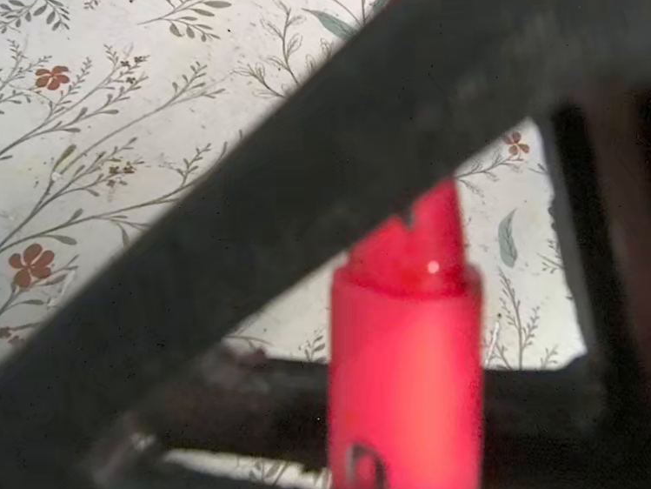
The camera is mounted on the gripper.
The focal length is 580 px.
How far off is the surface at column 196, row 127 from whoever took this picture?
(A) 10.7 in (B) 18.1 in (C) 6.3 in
A

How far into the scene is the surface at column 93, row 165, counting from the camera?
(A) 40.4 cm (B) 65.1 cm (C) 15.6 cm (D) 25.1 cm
D

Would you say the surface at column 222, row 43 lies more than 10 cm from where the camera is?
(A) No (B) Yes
B

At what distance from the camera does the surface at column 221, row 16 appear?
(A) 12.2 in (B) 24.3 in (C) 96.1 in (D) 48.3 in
A

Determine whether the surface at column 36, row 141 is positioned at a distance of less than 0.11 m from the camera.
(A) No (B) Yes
A

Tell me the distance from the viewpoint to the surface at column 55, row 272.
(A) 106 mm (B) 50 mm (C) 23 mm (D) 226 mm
D

